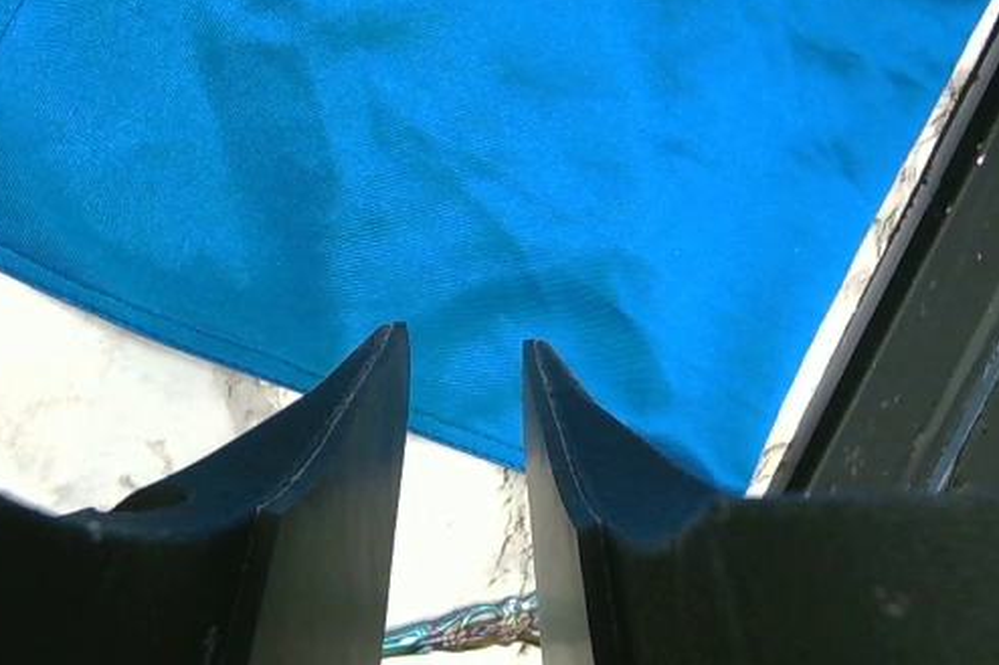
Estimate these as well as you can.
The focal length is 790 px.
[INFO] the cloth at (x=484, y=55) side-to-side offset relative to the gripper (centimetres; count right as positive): 0.4
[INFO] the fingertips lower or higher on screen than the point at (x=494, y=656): higher
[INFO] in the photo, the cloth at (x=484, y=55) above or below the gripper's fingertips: above
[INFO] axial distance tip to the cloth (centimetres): 8.8
